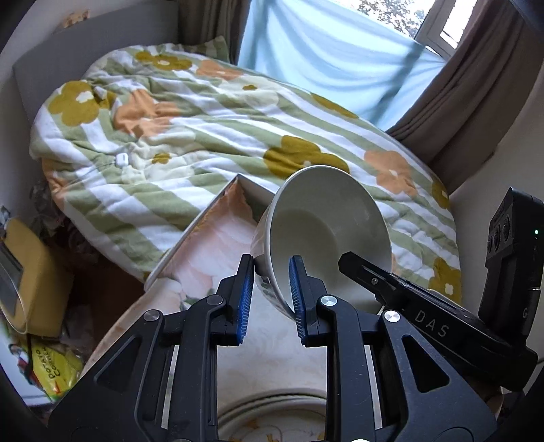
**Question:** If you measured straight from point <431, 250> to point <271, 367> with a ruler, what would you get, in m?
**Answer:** ~0.730 m

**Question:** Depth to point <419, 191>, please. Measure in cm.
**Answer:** Somewhere near 77.0 cm.

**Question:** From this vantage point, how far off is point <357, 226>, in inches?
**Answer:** It's roughly 6.9 in from the lens.

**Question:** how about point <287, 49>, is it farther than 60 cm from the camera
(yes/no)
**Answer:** yes

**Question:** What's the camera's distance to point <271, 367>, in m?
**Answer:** 0.189 m or so.

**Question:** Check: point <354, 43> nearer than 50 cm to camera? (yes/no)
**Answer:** no

